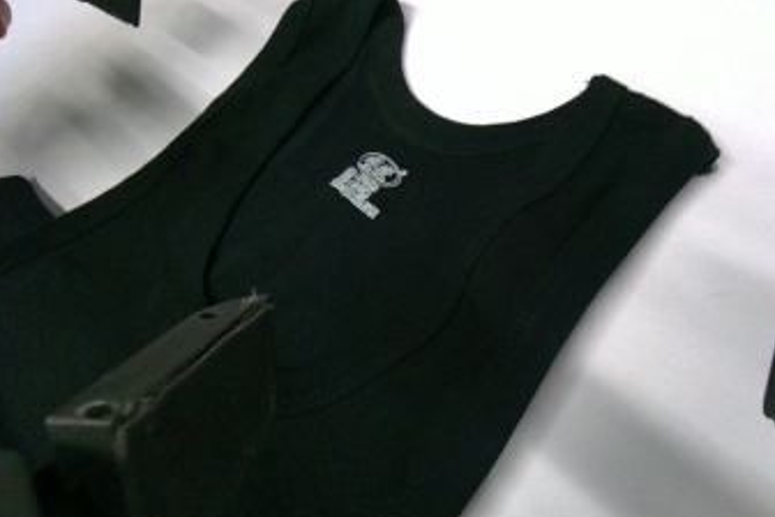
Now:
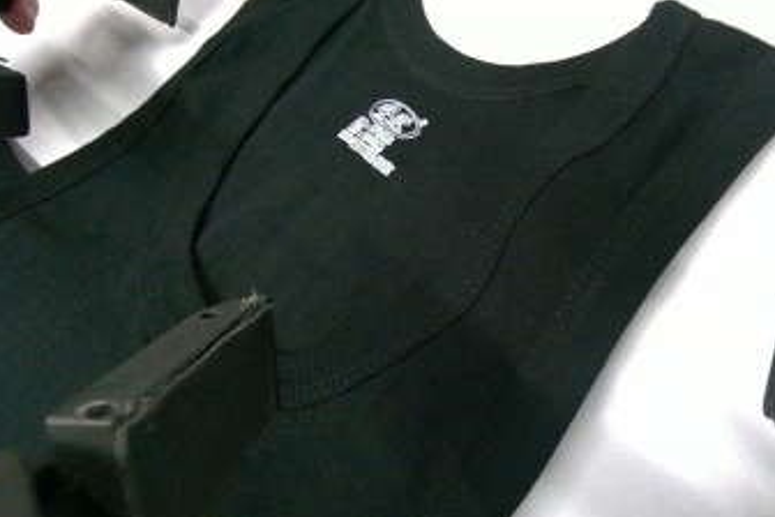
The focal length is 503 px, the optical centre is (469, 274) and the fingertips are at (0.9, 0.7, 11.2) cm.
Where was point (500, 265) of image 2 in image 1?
[464, 294]
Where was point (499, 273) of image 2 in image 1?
[464, 301]
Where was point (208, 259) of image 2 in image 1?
[219, 290]
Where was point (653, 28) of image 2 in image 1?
[590, 98]
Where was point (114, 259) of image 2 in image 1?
[136, 291]
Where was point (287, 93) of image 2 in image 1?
[285, 146]
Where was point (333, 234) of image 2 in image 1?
[327, 268]
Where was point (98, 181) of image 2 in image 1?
[118, 223]
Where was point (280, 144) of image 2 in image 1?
[280, 190]
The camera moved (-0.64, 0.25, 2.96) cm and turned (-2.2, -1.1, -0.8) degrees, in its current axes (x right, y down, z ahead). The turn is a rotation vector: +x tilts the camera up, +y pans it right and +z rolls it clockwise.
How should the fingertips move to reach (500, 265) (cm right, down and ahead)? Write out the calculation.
In image 1: (464, 294)
Lens distortion: small
Without the rotation = (464, 294) rotated by (2.2, 1.1, 0.8) degrees = (474, 275)
Shift in x = 474 − 500 = -26 px
Pixels from centre = 474 − 469 = 5 px
Depth = (focal length × move right − pixels from centre × move ahead) / shift = (503 × (-0.64) − 5 × 2.96) / (-26) = (-321.92 − 14.8) / (-26) = -336.72 / (-26) = 13.0 cm
Right of the camera = (x − centre x) × depth / focal length = (500 − 469) × 13.0 / 503 = 0.8 cm
Down from the camera = (y − centre y) × depth / focal length = (265 − 274) × 13.0 / 503 = -0.2 cm
Offset = (right, down, depth) − fingertips = (0.8, -0.2, 13.0) − (0.9, 0.7, 11.2) = (-0.1, -0.9, 1.8) cm
Between the fingers? no
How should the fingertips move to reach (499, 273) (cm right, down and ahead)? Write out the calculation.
In image 1: (464, 301)
Lens distortion: small
Without the rotation = (464, 301) rotated by (2.2, 1.1, 0.8) degrees = (473, 282)
Shift in x = 473 − 499 = -26 px
Pixels from centre = 473 − 469 = 4 px
Depth = (focal length × move right − pixels from centre × move ahead) / shift = (503 × (-0.64) − 4 × 2.96) / (-26) = (-321.92 − 11.84) / (-26) = -333.76 / (-26) = 12.8 cm
Right of the camera = (x − centre x) × depth / focal length = (499 − 469) × 12.8 / 503 = 0.8 cm
Down from the camera = (y − centre y) × depth / focal length = (273 − 274) × 12.8 / 503 = 0.0 cm
Offset = (right, down, depth) − fingertips = (0.8, 0.0, 12.8) − (0.9, 0.7, 11.2) = (-0.1, -0.7, 1.6) cm
Between the fingers? no
